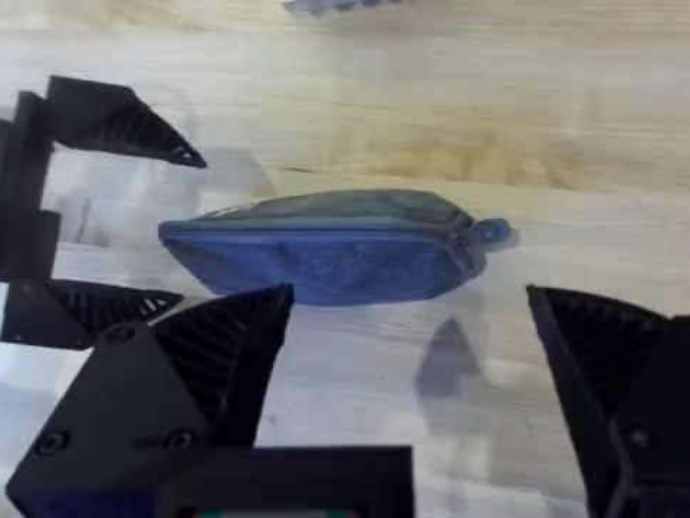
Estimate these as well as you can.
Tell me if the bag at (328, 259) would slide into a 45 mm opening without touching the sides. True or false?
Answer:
False.
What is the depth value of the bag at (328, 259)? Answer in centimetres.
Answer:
36.2 cm.
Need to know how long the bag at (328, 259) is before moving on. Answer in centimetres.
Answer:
24.9 cm.
